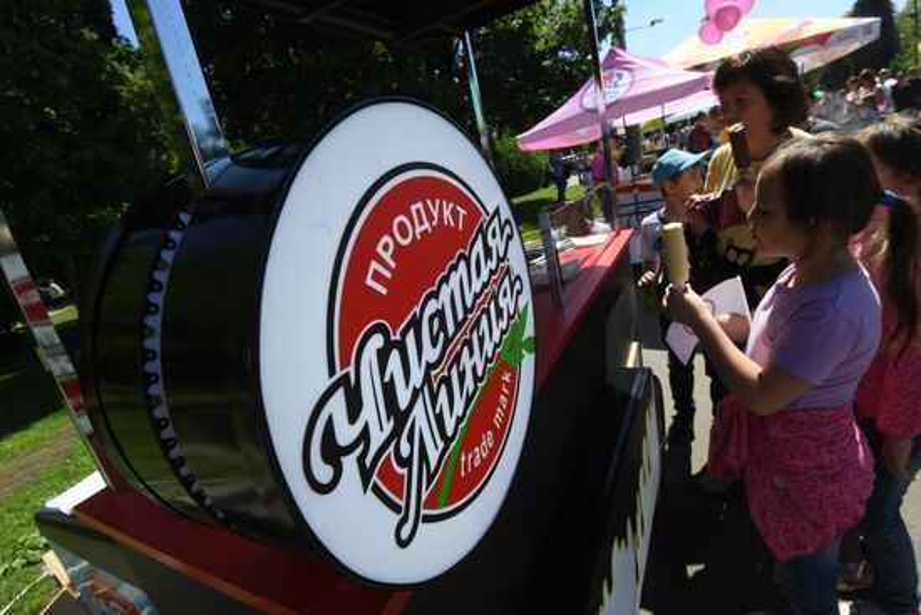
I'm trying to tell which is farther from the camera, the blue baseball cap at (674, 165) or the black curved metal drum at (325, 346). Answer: The blue baseball cap.
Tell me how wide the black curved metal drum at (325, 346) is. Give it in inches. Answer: 30.3 in.
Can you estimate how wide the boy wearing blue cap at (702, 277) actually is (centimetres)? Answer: 28.0 cm.
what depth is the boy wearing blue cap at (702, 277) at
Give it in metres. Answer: 2.730 m.
